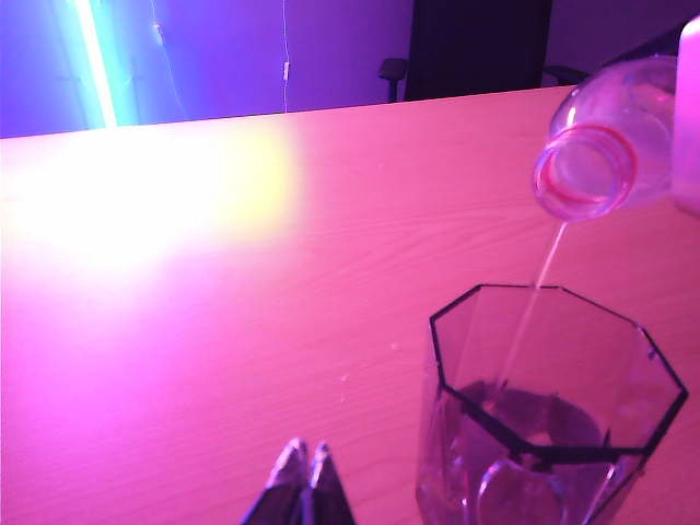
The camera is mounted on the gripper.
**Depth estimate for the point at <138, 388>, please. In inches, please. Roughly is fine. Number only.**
11

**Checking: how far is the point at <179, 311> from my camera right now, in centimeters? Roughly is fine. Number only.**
34

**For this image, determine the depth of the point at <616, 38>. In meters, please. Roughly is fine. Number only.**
2.14

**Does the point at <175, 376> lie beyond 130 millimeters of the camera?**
yep

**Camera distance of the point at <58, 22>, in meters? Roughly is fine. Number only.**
1.45

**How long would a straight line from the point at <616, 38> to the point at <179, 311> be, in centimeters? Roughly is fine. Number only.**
240

